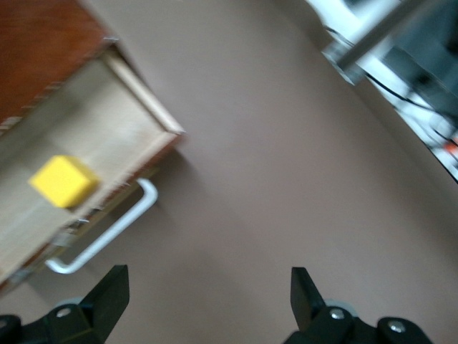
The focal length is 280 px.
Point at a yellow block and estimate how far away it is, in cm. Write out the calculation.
Location: (66, 182)
Opposite edges: (46, 163), (83, 200)
Size in pixels = √((83 − 46)² + (200 − 163)²) = 52 px
True size ≈ 6.3 cm
Depth = focal length × true size ÷ size in pixels = 280 × 6.3 ÷ 52 = 33.9 cm
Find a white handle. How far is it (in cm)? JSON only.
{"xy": [148, 200], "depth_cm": 37.2}
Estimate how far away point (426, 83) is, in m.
0.54
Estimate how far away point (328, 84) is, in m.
0.55
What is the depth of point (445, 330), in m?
0.56
